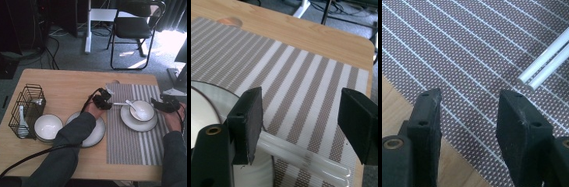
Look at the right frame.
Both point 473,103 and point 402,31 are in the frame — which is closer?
point 473,103

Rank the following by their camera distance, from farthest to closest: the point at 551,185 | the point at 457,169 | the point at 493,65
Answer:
the point at 493,65 > the point at 457,169 > the point at 551,185

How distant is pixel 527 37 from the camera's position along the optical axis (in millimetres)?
155

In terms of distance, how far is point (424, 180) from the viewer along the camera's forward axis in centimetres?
7.7

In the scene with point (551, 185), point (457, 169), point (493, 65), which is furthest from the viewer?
point (493, 65)

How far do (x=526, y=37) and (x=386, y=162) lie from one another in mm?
125

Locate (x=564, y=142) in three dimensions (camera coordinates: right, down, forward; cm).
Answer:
(2.7, 1.5, 7.3)

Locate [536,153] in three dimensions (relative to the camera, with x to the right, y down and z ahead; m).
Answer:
(0.020, 0.020, 0.077)

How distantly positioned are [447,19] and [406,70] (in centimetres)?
4.9

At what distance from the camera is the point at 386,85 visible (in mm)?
138

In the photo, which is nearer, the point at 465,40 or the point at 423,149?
the point at 423,149

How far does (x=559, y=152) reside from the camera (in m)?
0.07

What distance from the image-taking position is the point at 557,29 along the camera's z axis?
159 mm

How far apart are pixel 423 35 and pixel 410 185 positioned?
0.12 m

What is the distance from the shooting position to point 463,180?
0.380ft

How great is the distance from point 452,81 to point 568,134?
0.238 ft

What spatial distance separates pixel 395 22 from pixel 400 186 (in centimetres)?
13.7

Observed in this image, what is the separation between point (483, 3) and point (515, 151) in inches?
4.79

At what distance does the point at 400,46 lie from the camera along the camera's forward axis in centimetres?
15.0

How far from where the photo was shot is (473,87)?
0.14 meters

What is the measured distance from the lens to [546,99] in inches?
5.37

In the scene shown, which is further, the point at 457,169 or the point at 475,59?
the point at 475,59

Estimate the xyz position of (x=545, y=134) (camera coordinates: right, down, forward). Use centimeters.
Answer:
(2.3, 1.4, 7.6)
